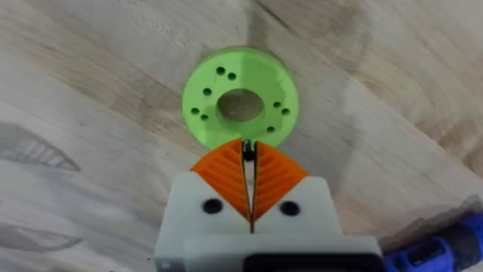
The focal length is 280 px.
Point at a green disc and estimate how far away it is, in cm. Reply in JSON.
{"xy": [240, 68], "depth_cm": 19.1}
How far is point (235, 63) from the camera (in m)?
0.189
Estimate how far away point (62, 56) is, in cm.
20.7
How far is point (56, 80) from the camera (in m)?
0.218
